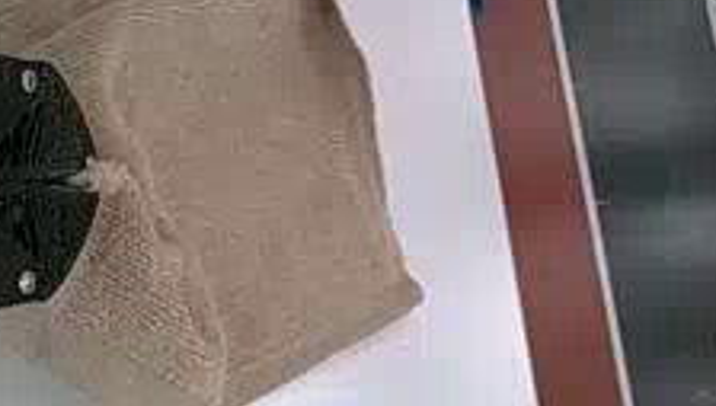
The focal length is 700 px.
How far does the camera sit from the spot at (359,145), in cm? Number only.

38.2

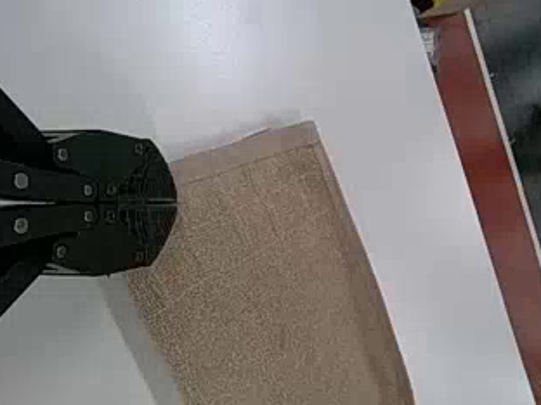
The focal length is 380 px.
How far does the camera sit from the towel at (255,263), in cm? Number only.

25.0

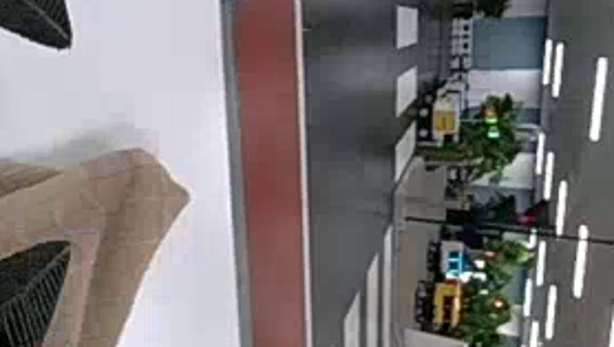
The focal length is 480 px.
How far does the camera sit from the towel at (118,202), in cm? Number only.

34.2

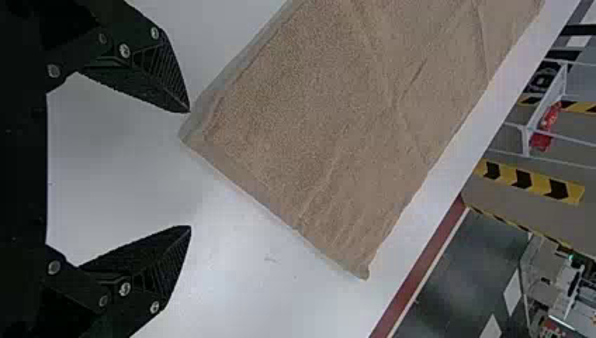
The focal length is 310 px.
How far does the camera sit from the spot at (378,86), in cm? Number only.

33.9

